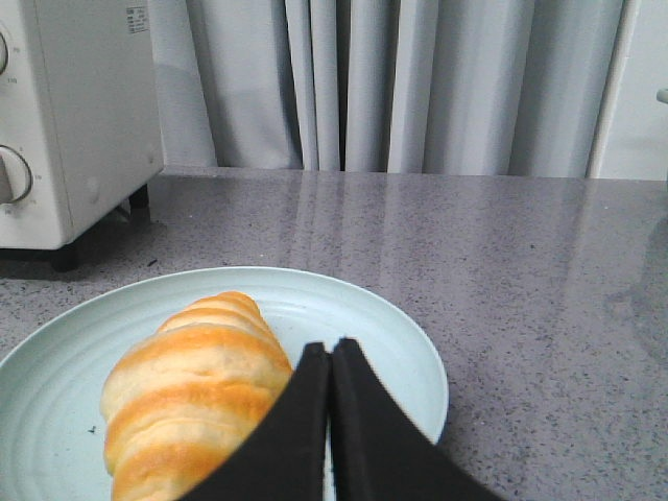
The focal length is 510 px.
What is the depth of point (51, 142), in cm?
31.7
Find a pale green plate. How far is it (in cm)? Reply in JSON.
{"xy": [386, 346], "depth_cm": 27.1}
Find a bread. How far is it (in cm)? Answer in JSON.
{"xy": [193, 391], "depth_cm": 19.6}
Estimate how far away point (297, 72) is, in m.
0.618
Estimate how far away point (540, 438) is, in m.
0.233
